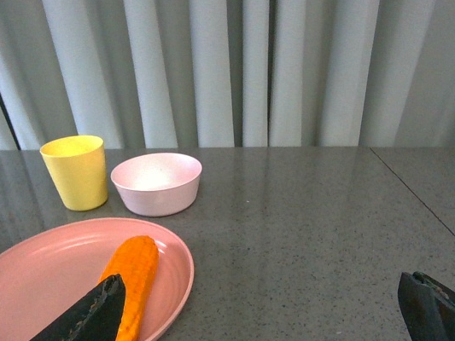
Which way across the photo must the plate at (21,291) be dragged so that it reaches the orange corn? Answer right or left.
right
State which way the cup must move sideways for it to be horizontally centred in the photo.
right
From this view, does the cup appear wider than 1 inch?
yes
